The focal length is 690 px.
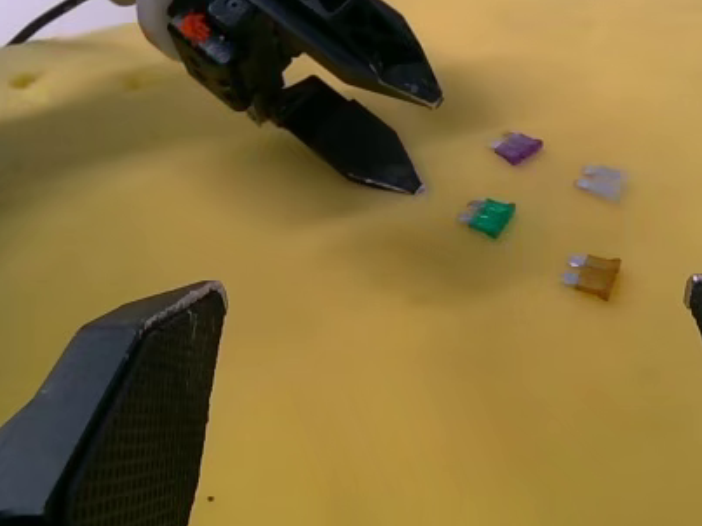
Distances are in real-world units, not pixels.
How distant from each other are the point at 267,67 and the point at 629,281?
15.8cm

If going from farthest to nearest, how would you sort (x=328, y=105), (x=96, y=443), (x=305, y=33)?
(x=328, y=105) → (x=305, y=33) → (x=96, y=443)

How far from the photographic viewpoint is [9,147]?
0.33m

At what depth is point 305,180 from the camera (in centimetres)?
28.6

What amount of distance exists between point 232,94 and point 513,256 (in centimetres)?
12.5

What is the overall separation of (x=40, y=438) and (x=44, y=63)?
1.199 feet

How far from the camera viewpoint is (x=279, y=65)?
10.68 inches

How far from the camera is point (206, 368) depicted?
9.7cm

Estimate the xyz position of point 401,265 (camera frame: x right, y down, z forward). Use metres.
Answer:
(0.019, 0.001, 0.250)

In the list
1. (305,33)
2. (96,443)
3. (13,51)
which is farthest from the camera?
(13,51)

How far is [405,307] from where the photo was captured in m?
0.24

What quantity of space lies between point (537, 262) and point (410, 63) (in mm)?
85

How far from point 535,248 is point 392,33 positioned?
0.09 meters

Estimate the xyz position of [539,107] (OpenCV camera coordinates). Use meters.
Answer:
(0.089, -0.073, 0.316)

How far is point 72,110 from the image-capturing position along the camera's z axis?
1.124 feet

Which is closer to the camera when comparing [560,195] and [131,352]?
[131,352]

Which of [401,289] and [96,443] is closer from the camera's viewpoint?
[96,443]

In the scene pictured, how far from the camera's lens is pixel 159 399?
7.7cm

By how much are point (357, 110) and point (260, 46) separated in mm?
63

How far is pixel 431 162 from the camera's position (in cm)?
29.0

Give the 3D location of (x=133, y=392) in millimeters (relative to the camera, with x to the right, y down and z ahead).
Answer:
(-22, 13, 70)

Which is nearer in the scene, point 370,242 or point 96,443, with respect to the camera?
point 96,443

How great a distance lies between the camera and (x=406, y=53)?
226mm
